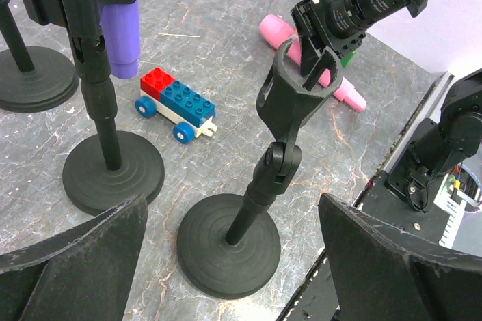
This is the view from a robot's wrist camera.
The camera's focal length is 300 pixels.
[request] To put the stand located at (x=28, y=78) where the purple microphone located at (x=120, y=15) is, should it go right or left in the photo?
[reply] right
[request] Moving 20cm along the pointing direction, do the gripper's fingertips overshoot the purple microphone located at (x=120, y=15)?
[reply] yep
[request] If the purple microphone located at (x=120, y=15) were pushed to the stand located at (x=28, y=78), would it move closer to the viewer or farther from the viewer?
[reply] farther
